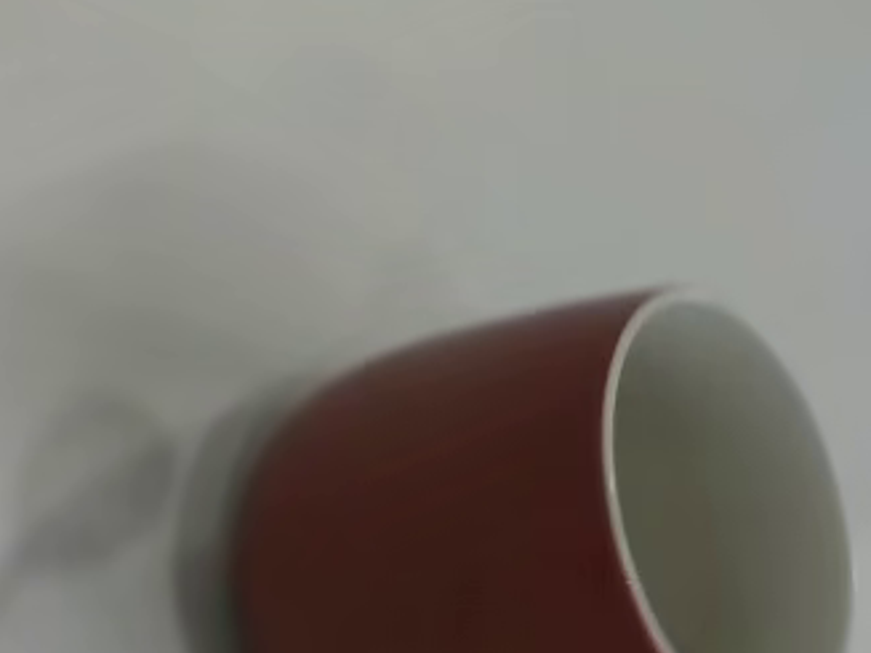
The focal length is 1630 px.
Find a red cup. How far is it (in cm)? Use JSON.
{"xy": [544, 561], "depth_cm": 25.0}
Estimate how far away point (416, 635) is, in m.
0.268
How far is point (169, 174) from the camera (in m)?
0.315
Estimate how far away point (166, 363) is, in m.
0.304
